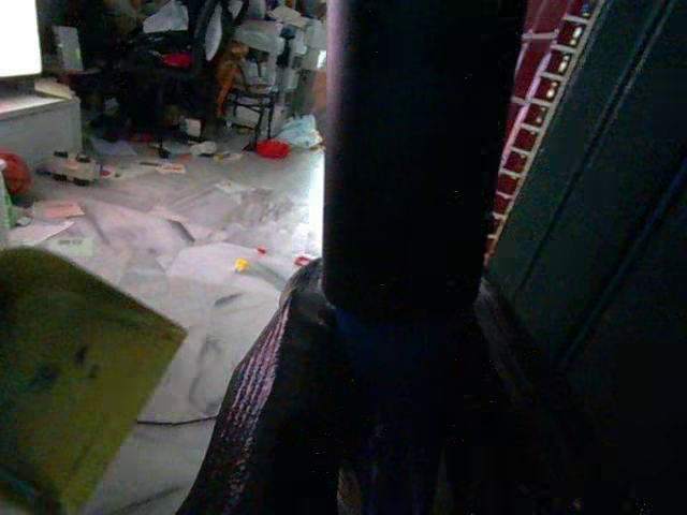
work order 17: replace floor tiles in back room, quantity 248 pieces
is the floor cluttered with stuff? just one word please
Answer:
yes
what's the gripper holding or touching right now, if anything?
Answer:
unclear, too dark to tell
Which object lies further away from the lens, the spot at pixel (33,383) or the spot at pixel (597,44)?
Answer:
the spot at pixel (33,383)
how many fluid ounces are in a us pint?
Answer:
there are 16 us fluid ounces in a us pint.
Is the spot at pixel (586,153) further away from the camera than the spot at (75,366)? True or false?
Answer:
false
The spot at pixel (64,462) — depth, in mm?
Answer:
481mm
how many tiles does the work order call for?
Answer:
248 pieces
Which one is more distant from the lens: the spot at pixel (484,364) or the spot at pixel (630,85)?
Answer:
the spot at pixel (630,85)
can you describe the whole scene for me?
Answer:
it's a messy indoor room with a pale marbled floor that has papers and small bits scattered over it. a large dark cylinder fills the upper middle of the view, with a yellowish-green flat object at the lower left and a dark panel on the right. there's a pile of clutter at the back, including a dark chair and some bags.
